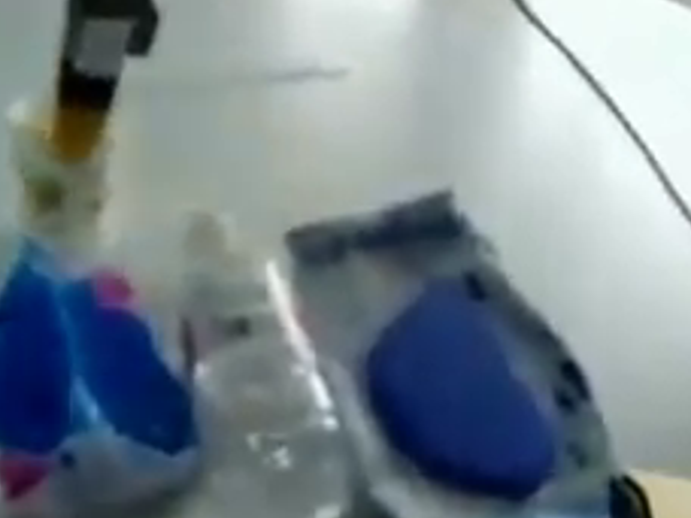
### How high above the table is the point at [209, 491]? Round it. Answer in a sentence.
The point at [209, 491] is 0.00 meters above the table.

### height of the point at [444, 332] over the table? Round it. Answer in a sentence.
The point at [444, 332] is 0.03 meters above the table.

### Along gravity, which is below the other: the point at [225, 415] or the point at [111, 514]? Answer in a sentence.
Of the point at [225, 415] and the point at [111, 514], the point at [111, 514] is lower.

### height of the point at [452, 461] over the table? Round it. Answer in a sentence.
The point at [452, 461] is 0.02 meters above the table.

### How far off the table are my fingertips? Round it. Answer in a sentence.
The fingertips are 0.12 meters off the table.

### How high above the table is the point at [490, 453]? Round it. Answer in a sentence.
Relative to the table, the height of the point at [490, 453] is 0.02 meters.

